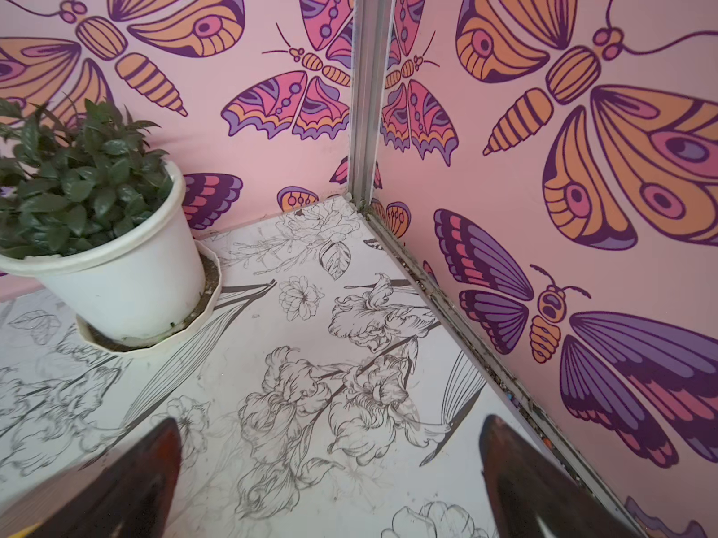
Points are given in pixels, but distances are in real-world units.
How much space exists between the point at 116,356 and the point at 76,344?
0.055m

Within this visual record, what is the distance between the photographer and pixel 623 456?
0.981 feet

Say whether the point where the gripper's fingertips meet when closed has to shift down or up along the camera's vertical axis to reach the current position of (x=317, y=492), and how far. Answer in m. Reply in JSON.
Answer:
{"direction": "down", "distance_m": 0.128}

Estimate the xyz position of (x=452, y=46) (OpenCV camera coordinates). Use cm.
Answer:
(9.2, -20.8, 31.1)

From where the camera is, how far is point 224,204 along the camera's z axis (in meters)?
0.448

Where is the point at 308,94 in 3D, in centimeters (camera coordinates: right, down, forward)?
(-7.1, -22.7, 41.5)

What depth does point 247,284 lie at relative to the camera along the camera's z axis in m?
0.386

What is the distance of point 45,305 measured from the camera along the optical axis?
344 mm

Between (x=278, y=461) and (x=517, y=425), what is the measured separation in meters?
0.226

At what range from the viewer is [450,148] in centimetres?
35.6

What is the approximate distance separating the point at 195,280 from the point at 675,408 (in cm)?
44.1

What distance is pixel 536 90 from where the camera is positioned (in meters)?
0.258

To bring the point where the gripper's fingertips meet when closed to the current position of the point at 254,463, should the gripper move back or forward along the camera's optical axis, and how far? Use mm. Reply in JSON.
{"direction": "forward", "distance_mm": 170}

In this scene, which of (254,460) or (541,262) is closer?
(254,460)

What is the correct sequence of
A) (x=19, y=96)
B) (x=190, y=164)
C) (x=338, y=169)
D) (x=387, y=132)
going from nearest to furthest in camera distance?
(x=19, y=96) → (x=190, y=164) → (x=387, y=132) → (x=338, y=169)

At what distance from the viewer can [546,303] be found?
0.316 m

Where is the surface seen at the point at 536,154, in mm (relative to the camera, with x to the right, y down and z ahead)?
(150, -92, 275)

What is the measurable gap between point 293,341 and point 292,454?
0.350 ft

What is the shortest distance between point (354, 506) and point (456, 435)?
0.111 metres

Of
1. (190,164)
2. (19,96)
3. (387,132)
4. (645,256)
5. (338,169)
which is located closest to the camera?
(645,256)

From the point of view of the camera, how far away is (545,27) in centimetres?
23.8

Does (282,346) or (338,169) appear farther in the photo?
(338,169)

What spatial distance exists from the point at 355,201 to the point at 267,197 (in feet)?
0.528

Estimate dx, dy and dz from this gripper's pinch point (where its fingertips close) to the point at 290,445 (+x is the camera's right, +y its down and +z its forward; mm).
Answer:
(-55, 103, 182)

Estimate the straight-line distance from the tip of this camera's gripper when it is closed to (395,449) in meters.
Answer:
0.221

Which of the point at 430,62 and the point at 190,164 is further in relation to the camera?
the point at 190,164

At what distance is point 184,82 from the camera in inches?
12.97
